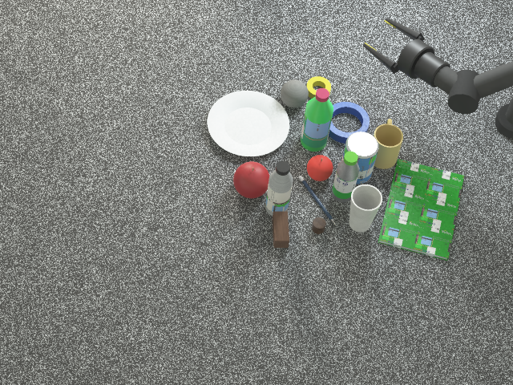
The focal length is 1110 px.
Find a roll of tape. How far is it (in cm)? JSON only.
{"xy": [349, 110], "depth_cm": 266.2}
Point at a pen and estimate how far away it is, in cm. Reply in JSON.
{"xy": [317, 199], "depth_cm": 252.1}
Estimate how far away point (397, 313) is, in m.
2.38
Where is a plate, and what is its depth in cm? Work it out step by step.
Pixel: (248, 123)
Edge pixels: (208, 123), (288, 123)
Size in the image = 288 - 208 = 80 px
True size ≈ 19.1 cm
Depth = focal length × true size / size in the image = 1110 × 19.1 / 80 = 265.0 cm
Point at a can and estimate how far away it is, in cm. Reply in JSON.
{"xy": [364, 153], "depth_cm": 247.4}
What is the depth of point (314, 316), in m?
2.37
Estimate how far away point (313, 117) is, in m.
2.50
